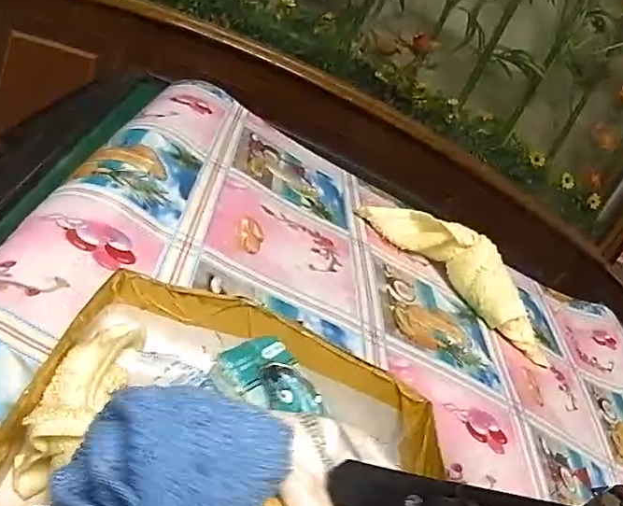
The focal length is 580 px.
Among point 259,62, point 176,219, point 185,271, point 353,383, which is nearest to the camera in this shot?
point 353,383

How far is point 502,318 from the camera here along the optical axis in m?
0.54

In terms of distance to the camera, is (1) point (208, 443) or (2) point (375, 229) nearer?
(1) point (208, 443)

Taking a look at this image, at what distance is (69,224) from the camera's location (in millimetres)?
325

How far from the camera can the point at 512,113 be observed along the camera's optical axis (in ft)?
4.69

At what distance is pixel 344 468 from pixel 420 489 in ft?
0.11

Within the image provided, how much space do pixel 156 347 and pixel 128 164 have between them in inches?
7.21

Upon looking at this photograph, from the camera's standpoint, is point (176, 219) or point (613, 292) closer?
point (176, 219)

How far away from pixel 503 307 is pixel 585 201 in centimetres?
113.8

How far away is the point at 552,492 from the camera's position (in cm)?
38.5

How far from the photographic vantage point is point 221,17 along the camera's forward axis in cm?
124.6

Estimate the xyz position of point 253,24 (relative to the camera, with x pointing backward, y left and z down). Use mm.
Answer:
(-1271, 105, -535)

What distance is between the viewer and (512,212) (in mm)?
1446

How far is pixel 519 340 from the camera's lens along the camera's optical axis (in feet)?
1.79

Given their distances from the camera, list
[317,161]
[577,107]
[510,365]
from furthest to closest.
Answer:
1. [577,107]
2. [317,161]
3. [510,365]

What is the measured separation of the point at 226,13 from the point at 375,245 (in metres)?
0.91

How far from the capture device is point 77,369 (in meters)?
0.21

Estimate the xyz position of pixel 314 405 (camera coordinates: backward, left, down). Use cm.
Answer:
(-24.8, -0.2, 6.6)

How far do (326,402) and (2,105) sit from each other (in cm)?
128.6

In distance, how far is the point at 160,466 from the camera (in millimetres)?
133

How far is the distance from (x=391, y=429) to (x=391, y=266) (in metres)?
0.25

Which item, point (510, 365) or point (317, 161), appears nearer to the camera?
point (510, 365)

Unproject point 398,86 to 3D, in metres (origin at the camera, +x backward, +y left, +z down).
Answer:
(-1.362, -0.223, -0.408)
